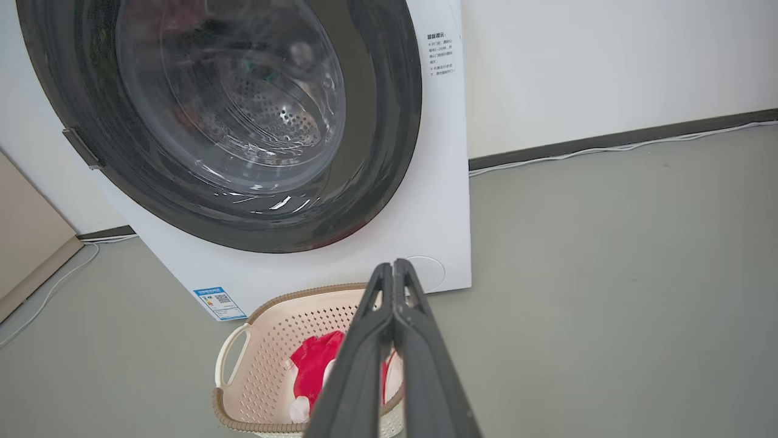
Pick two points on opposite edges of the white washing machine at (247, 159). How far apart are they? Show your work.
True span ≈ 59.4 cm
Opposite edges: (84, 159), (467, 159)
Span in the image = 467 - 84 = 383 px
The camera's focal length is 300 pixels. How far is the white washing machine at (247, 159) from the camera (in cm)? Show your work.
Depth = focal length · true span / span in the image = 300 · 59.4 / 383 = 46.5 cm
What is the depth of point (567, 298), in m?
0.606
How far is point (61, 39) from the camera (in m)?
0.351
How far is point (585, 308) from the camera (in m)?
0.581
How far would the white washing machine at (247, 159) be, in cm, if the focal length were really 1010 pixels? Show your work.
Depth = focal length · true span / span in the image = 1010 · 59.4 / 383 = 156.6 cm
